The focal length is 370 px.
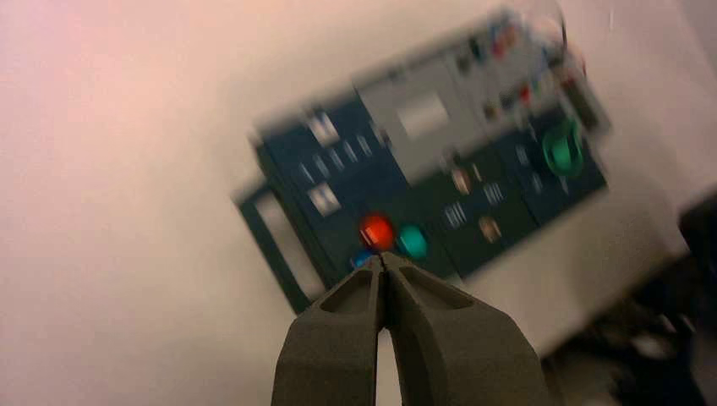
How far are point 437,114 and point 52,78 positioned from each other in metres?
0.41

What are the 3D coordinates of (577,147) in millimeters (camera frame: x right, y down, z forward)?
(227, -59, 376)

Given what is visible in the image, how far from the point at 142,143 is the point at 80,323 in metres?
0.19

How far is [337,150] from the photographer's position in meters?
0.34

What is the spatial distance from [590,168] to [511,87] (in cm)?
12.1

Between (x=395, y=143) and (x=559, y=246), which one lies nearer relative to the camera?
(x=395, y=143)

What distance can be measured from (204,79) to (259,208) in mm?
172

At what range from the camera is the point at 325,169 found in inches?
13.25

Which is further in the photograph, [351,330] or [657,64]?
[657,64]

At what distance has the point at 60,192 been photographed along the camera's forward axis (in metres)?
0.38

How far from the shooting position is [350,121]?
13.69 inches

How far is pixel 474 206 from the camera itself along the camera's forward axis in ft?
1.17

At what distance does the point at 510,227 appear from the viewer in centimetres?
36.2

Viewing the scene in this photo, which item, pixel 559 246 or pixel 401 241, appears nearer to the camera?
pixel 401 241

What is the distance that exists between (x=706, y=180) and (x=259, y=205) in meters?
0.62

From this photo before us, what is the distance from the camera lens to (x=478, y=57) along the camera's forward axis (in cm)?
38.1

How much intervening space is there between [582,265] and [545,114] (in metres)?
0.21

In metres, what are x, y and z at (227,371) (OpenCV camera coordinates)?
(-0.136, 0.174, 0.379)

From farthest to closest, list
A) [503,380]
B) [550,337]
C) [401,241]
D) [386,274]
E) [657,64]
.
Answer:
[657,64], [550,337], [401,241], [386,274], [503,380]

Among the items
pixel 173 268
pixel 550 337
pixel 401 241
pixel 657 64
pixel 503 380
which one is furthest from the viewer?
pixel 657 64

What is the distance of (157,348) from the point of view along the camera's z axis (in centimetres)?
37.1

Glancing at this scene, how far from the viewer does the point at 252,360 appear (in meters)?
0.39

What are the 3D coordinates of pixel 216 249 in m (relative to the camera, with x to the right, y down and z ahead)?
(-0.153, 0.048, 0.395)
